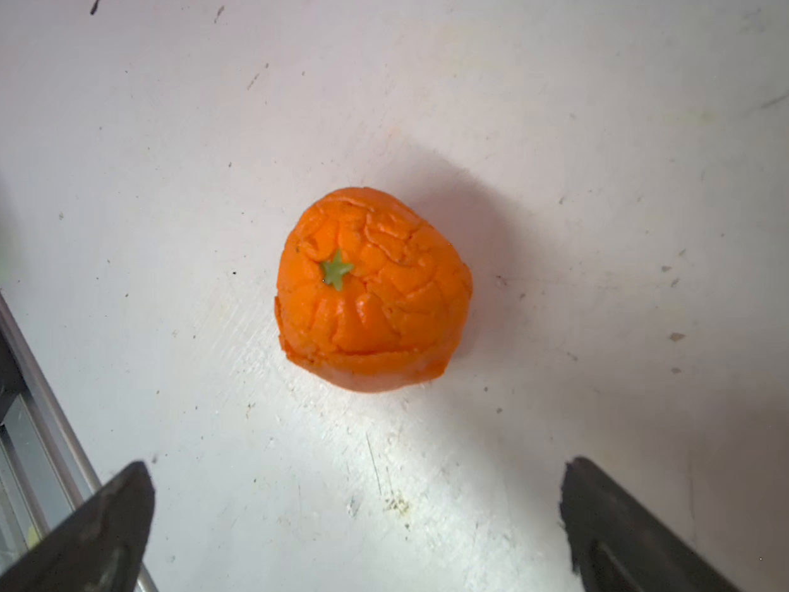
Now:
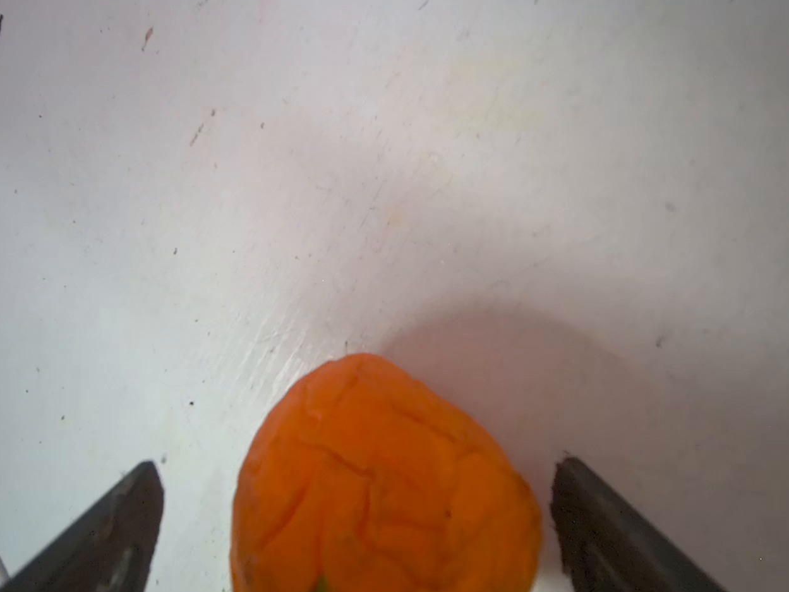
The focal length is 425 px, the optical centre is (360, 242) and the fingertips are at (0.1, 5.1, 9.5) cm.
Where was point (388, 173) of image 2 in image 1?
[391, 102]
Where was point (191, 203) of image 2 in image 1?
[244, 130]
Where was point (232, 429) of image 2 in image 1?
[264, 288]
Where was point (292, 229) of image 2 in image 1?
[320, 143]
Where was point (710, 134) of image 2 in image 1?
[598, 70]
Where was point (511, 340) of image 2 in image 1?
[468, 208]
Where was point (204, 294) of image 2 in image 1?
[251, 193]
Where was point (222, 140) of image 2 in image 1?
[272, 84]
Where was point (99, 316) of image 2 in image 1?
[164, 217]
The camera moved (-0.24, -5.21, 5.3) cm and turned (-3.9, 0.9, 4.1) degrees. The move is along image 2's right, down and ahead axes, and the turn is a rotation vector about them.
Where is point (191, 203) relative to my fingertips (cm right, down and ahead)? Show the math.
Match in image 1: (244, 130)
Lens distortion: small, but non-square pixels can throw off triangulation
Estimated depth ≈ 16.8 cm
Right of the camera = (x - centre x) · depth / focal length = (191 - 360) · 16.8 / 425 = -6.7 cm
Down from the camera = (y - centre y) · depth / focal length = (203 - 242) · 16.8 / 425 = -1.5 cm
Offset = (right, down, depth) - fingertips = (-6.7, -1.5, 16.8) - (0.1, 5.1, 9.5) = (-6.8, -6.6, 7.3) cm
Between the fingers? no
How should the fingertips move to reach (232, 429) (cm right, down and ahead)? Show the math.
Match in image 1: (264, 288)
Lens distortion: small
With the camera's turn undone = (264, 288) rotated by (3.9, -0.9, -4.1) degrees = (260, 266)
Parallax in y = 266 - 429 = -163 px
Pixels from centre = 266 - 242 = 24 px
Depth = (focal length · move down - pixels from centre · move ahead) / parallax = (425 · (-5.21) - 24 · 5.3) / (-163) = (-2214.25 - 127.2) / (-163) = -2341.45 / (-163) = 14.4 cm
Right of the camera ≈ -4.3 cm
Down from the camera ≈ 5.9 cm
Offset = (right, down, depth) - fingertips = (-4.3, 5.9, 14.4) - (0.1, 5.1, 9.5) = (-4.4, 0.8, 4.9) cm
Between the fingers? no
